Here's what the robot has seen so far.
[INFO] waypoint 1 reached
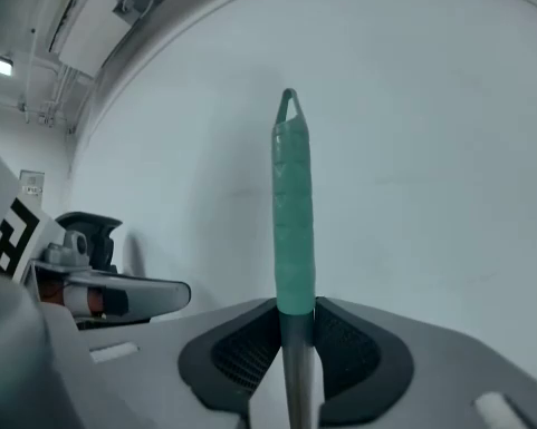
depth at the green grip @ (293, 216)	8.4 centimeters
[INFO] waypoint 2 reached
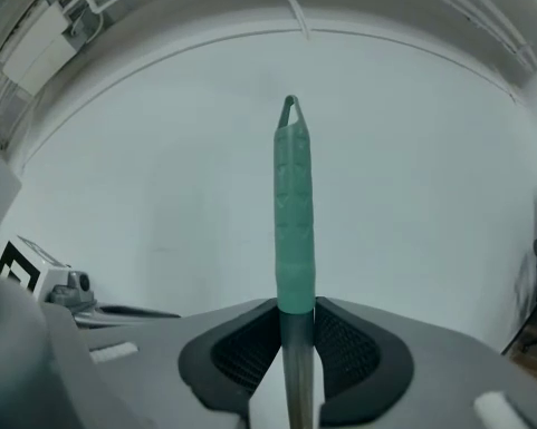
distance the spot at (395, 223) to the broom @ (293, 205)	52.3 centimeters
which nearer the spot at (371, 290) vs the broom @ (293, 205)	the broom @ (293, 205)
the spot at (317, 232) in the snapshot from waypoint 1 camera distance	29.2 centimeters
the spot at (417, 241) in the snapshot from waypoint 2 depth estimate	41.9 centimeters
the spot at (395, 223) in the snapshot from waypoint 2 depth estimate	43.8 centimeters
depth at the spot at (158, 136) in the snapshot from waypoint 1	54.4 centimeters
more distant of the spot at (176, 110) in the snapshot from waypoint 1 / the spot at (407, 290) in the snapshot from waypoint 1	the spot at (176, 110) in the snapshot from waypoint 1
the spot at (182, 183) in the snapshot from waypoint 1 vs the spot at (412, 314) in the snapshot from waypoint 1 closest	the spot at (412, 314) in the snapshot from waypoint 1
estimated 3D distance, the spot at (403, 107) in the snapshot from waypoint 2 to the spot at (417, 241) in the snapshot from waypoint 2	55.0 centimeters
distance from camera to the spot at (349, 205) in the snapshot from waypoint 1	26.6 centimeters
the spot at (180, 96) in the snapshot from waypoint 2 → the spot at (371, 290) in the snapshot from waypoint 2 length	97.7 centimeters
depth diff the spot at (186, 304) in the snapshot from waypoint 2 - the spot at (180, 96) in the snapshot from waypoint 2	-9.8 centimeters
